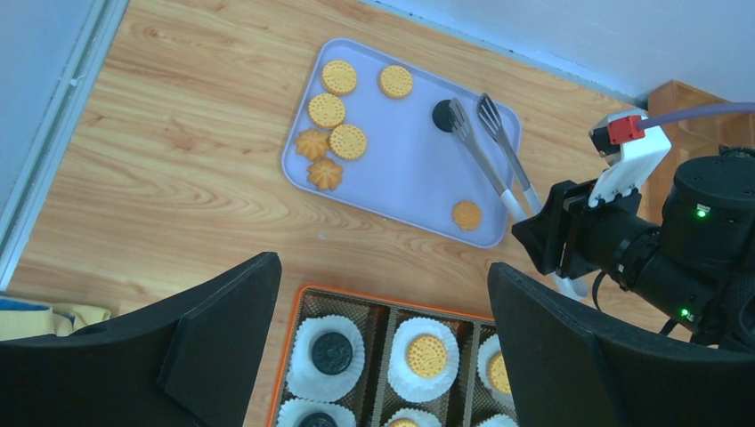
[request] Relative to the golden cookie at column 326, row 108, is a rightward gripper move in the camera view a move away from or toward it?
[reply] Away from.
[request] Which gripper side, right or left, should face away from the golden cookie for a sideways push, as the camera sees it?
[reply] Right.
